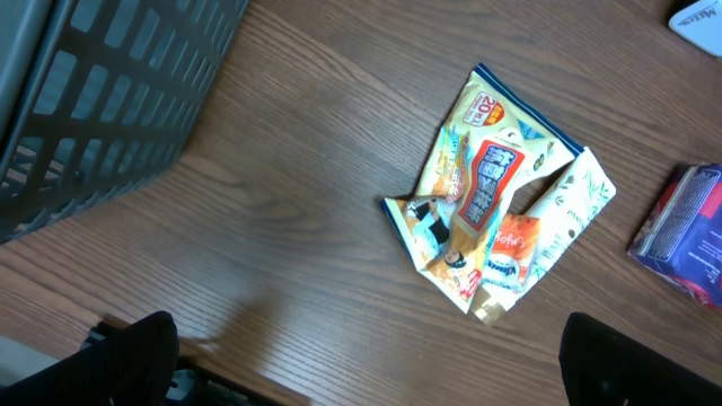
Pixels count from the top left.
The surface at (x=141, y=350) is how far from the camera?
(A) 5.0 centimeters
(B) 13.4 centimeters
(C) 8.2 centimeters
(C)

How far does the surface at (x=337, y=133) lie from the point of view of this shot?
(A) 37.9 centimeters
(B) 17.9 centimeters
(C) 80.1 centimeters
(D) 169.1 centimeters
(A)

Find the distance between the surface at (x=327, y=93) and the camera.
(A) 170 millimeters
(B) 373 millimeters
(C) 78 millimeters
(B)

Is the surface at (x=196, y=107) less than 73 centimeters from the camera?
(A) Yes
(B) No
(A)

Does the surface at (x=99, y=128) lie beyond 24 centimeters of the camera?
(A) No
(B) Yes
(A)

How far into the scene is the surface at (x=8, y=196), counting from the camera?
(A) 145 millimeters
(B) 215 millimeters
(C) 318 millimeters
(A)

